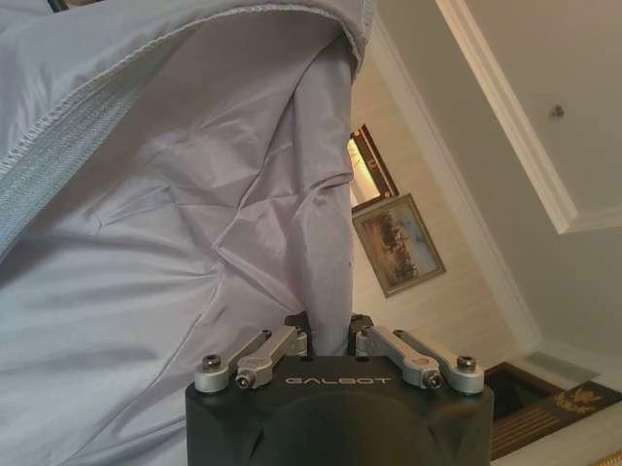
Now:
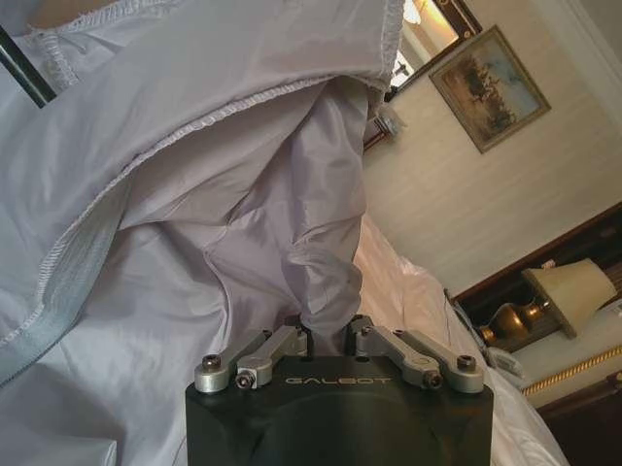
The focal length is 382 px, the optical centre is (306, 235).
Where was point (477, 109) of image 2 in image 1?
[387, 257]
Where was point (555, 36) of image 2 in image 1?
[453, 215]
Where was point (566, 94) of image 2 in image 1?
[458, 263]
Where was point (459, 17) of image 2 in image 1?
[382, 180]
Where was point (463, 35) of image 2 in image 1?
[384, 194]
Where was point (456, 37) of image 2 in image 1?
[378, 194]
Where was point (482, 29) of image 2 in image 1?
[399, 194]
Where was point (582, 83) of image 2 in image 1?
[470, 257]
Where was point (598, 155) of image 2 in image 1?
[479, 320]
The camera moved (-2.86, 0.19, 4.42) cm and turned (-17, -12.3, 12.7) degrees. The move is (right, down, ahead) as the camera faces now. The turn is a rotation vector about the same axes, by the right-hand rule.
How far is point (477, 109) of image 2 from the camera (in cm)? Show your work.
Same point in image 1: (387, 257)
Lens distortion: small
Without the rotation = (387, 257) rotated by (17, 12.3, -12.7) degrees = (473, 109)
Parallax in x = 473 - 477 = -4 px, too small to triangulate
Estimated depth ≈ 319.9 cm
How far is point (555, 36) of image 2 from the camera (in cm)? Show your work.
Same point in image 1: (453, 215)
Lens distortion: small
Without the rotation = (453, 215) rotated by (17, 12.3, -12.7) degrees = (550, 36)
Parallax in x = 550 - 555 = -5 px, too small to triangulate
Estimated depth ≈ 297.0 cm
